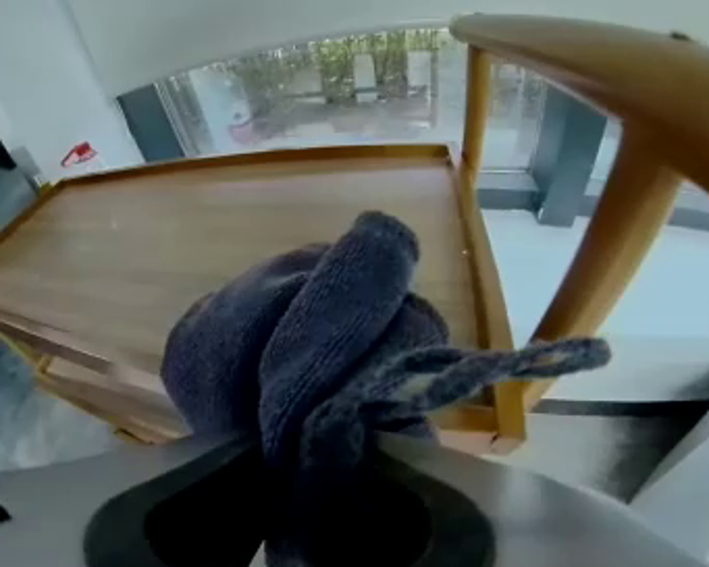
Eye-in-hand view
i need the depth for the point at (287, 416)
about 8.5 cm

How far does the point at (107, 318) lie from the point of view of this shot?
about 20.4 cm

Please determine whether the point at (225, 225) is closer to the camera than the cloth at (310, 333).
no

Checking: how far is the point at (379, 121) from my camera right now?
about 81.6 cm

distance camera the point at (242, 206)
about 29.5 cm

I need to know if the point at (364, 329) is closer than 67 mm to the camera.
no

